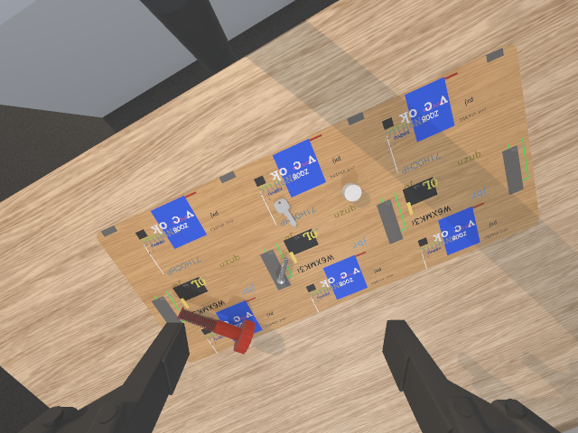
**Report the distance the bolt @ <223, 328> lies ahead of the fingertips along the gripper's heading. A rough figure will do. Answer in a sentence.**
In the pointing direction, the distance still to close between the jaws and the bolt @ <223, 328> is 22 centimetres.

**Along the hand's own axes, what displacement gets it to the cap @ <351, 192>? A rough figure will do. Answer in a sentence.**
The hand-frame displacement from the fingertips to the cap @ <351, 192> is 9 centimetres right, 0 centimetres up and 25 centimetres forward.

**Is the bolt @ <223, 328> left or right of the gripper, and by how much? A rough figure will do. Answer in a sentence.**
In the left-right direction, the bolt @ <223, 328> is displaced from the claw by 10 centimetres left.

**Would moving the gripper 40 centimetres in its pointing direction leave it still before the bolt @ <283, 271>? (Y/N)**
N

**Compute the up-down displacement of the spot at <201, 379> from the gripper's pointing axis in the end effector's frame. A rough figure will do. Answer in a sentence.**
In the eye-in-hand camera, the up/down gap between the gripper's aim and the spot at <201, 379> is 34 centimetres down.

